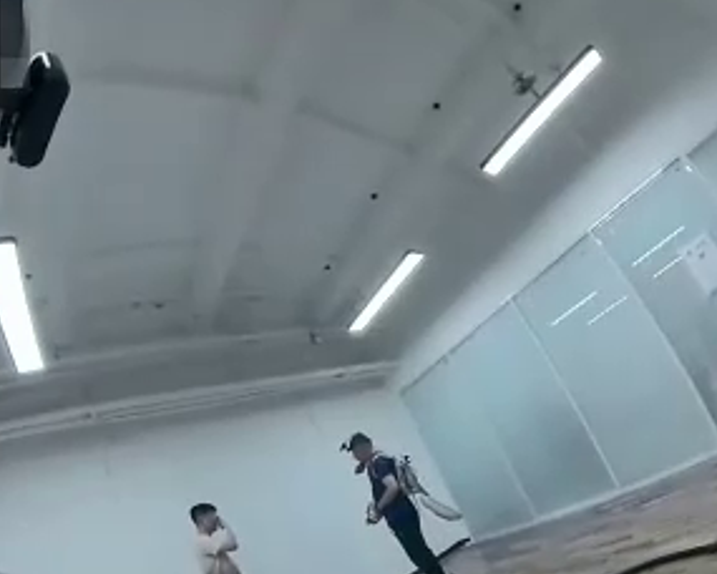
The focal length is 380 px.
- the spot at pixel <660, 381> depth estimate: 2.95 m.
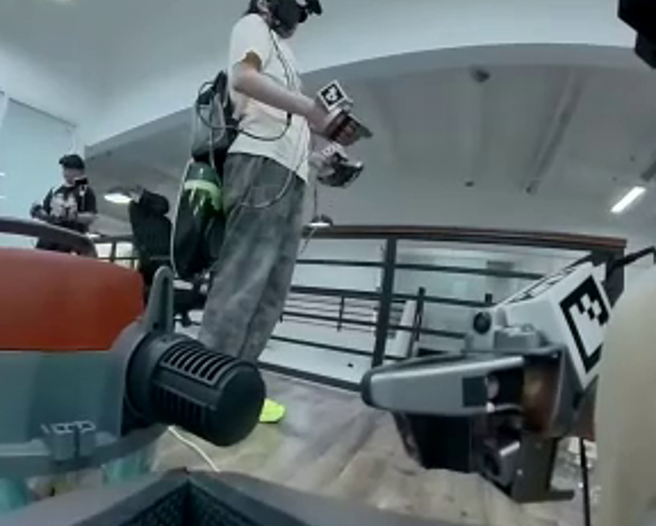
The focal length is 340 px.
- the spot at pixel <1, 447> depth estimate: 0.11 m.
